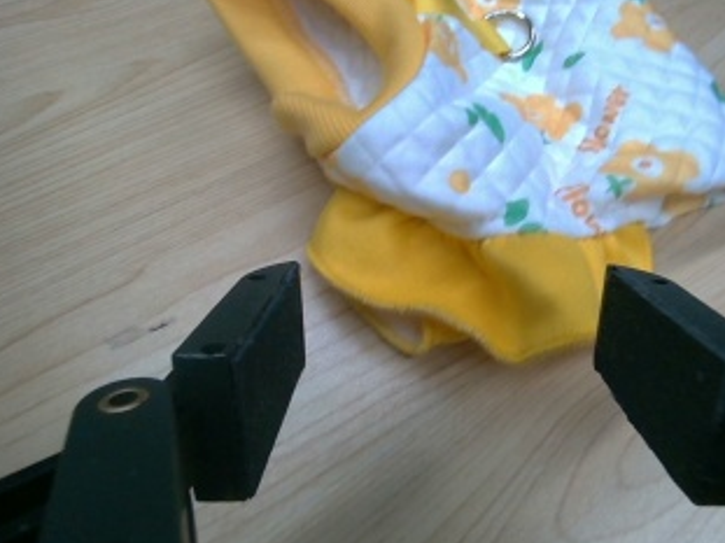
Which one is farther, camera-wise: the yellow hem at 493,280 or the spot at pixel 707,78? Answer in JSON.
Answer:
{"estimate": "spot at pixel 707,78"}
Compute the norm of the vector from the yellow hem at 493,280 to the garment at 562,131. (Unit: centimeters) No need to be exact. Answer in JSON.
Answer:
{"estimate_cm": 7}
how far is it the spot at pixel 325,138 to the spot at pixel 343,422
(Unit: centimeters) No need to be exact. Answer in JSON.
Answer:
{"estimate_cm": 8}
Figure out the depth difference between the spot at pixel 134,22 and the closer spot at pixel 555,287
(Unit: centimeters) No need to be exact. Answer in JSON.
Answer:
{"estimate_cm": 11}
Could you estimate how far the garment at 562,131 is from the camera (centimeters)? No need to be exact. Answer in JSON.
Answer:
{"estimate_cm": 17}
